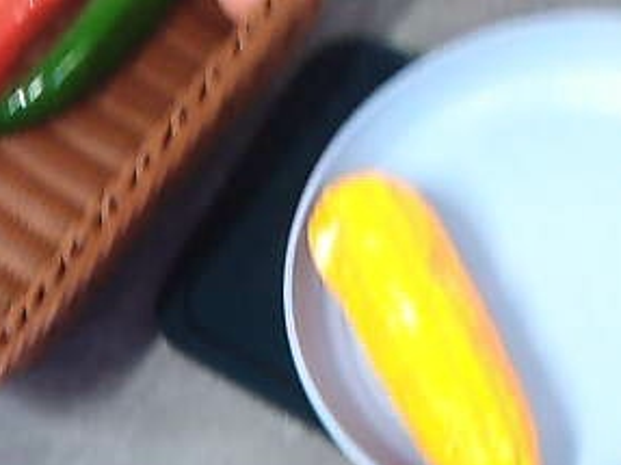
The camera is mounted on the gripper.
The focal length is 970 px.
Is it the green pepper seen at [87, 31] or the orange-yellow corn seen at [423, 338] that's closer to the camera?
the orange-yellow corn

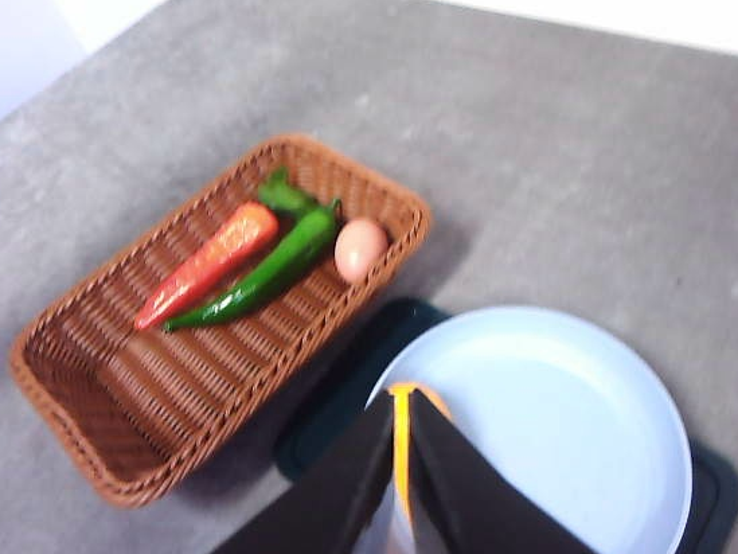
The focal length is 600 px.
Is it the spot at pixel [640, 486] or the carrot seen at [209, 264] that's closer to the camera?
the spot at pixel [640, 486]

